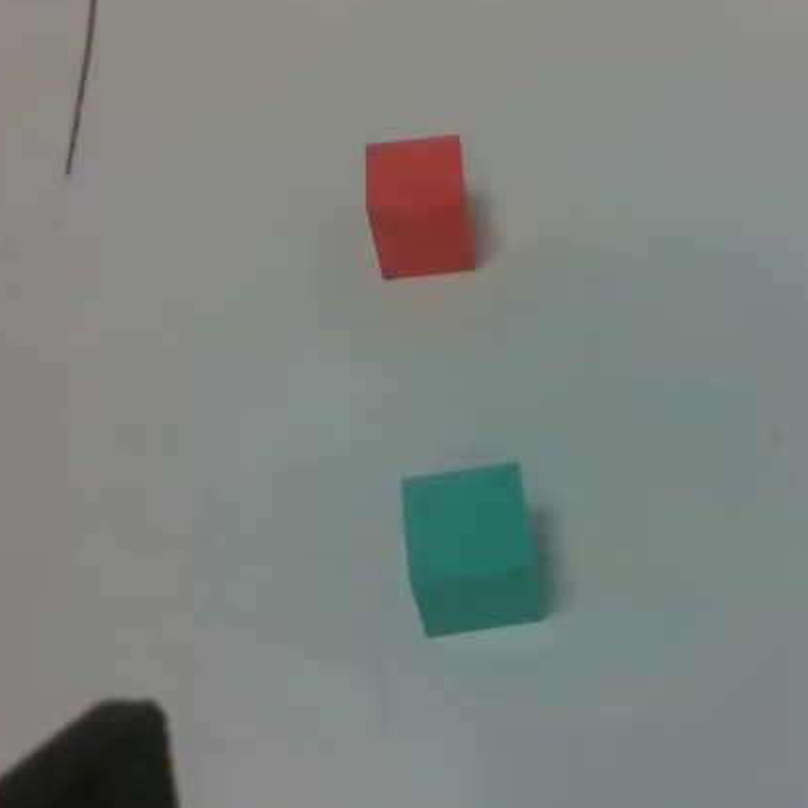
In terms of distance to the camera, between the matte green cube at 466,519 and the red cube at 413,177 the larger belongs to the red cube.
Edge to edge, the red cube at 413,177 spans 0.041 metres.
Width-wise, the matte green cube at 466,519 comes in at 0.040 metres.
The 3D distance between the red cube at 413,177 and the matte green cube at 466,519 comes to 0.168 metres.
